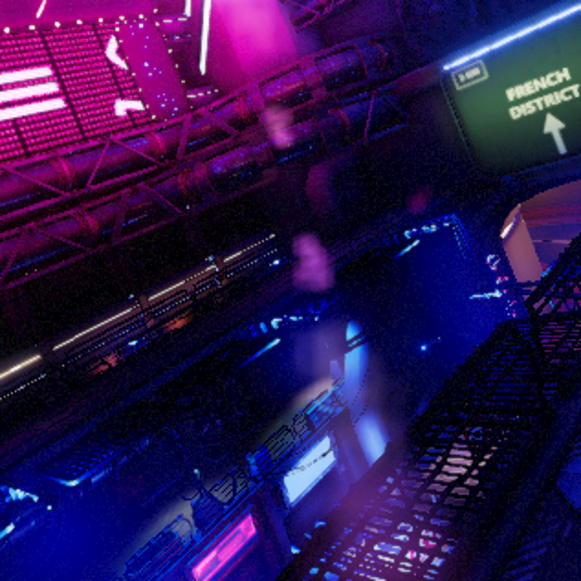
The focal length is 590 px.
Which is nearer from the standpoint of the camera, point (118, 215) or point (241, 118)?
point (118, 215)

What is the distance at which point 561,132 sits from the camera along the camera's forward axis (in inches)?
904

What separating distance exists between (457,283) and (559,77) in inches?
462

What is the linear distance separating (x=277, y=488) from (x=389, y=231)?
12421 mm

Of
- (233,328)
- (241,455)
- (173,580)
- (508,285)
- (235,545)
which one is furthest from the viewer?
(241,455)

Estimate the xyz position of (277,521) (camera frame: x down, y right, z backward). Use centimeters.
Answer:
(946, -51, -2724)

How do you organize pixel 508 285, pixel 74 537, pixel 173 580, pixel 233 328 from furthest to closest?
pixel 74 537
pixel 173 580
pixel 233 328
pixel 508 285

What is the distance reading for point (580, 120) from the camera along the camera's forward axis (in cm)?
2229

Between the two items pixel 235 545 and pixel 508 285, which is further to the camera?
pixel 235 545

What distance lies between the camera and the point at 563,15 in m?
20.9

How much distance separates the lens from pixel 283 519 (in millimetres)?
28163

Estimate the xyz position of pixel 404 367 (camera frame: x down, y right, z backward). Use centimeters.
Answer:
(365, 591, -3147)

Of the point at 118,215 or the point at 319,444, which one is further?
the point at 319,444

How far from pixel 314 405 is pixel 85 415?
16.0 meters

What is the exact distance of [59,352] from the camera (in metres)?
26.8

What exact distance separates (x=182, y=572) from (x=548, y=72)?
23741 millimetres

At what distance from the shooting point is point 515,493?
20.2 feet

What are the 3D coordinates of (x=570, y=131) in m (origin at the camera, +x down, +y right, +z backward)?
(-6.50, 11.31, -22.72)

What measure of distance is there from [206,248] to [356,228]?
9276 mm

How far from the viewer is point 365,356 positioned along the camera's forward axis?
29.3 metres

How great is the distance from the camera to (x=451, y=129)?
2676cm

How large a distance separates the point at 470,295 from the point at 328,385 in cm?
2338

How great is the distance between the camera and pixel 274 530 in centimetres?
2708
